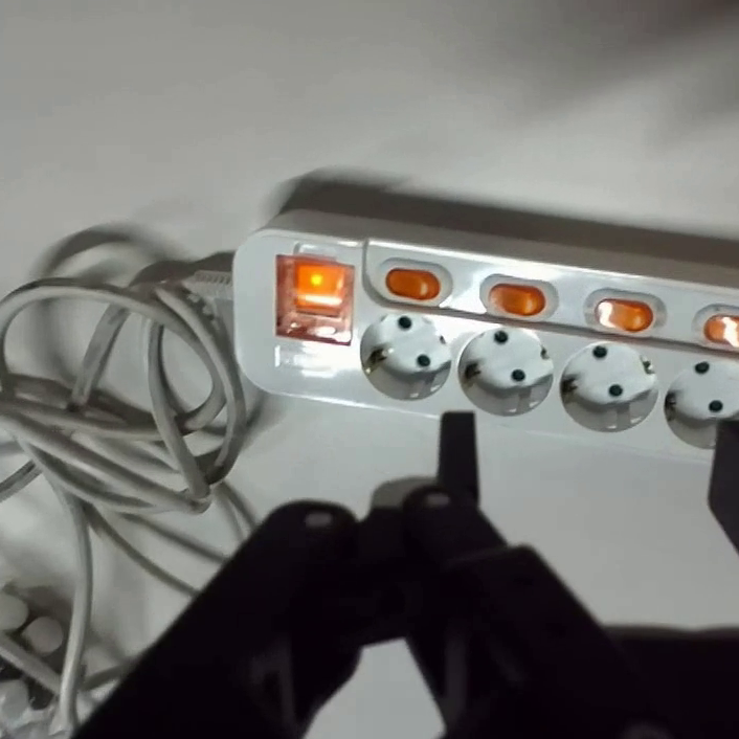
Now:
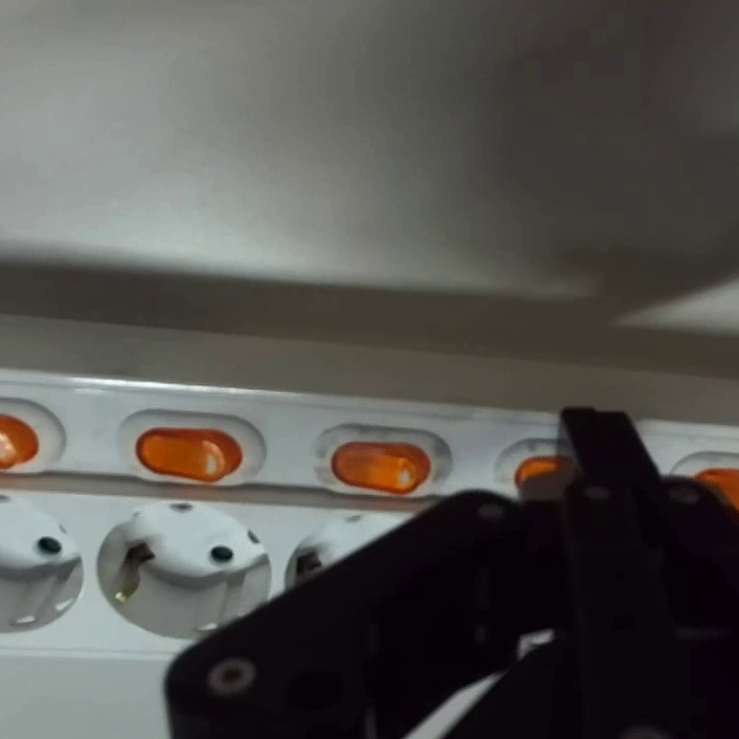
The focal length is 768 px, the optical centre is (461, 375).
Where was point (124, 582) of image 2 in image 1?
[466, 381]
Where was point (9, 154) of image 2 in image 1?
[432, 135]
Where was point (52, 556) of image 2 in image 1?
[424, 367]
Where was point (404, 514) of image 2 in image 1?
[633, 345]
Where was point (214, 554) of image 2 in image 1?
[514, 372]
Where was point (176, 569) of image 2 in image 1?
[492, 382]
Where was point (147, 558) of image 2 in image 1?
[477, 372]
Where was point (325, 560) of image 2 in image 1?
[579, 385]
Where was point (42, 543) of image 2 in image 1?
[419, 359]
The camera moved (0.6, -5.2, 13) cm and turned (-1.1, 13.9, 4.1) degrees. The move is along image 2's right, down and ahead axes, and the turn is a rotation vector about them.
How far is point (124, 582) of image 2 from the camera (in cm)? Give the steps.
Match in image 1: (466, 381)
Lens distortion: small
Without the rotation = (466, 381) rotated by (1.1, -13.9, -4.1) degrees = (276, 373)
Disparity in y = 373 - 582 = -209 px
Pixels from centre = 373 - 375 = -2 px
Depth = (focal length * move down - pixels from centre * move ahead) / disparity = (768 * (-5.2) - (-2) * 13) / (-209) = (-3993.6 - (-26)) / (-209) = -3967.6 / (-209) = 19.0 cm
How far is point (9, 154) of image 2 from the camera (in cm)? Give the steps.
Match in image 1: (432, 135)
Lens distortion: small
Without the rotation = (432, 135) rotated by (1.1, -13.9, -4.1) degrees = (220, 118)
Disparity in x = 220 - 9 = 211 px
Pixels from centre = 220 - 461 = -241 px
Depth = (focal length * move right - pixels from centre * move ahead) / disparity = (768 * 0.6 - (-241) * 13) / 211 = (460.8 - (-3133)) / 211 = 3593.8 / 211 = 17.0 cm
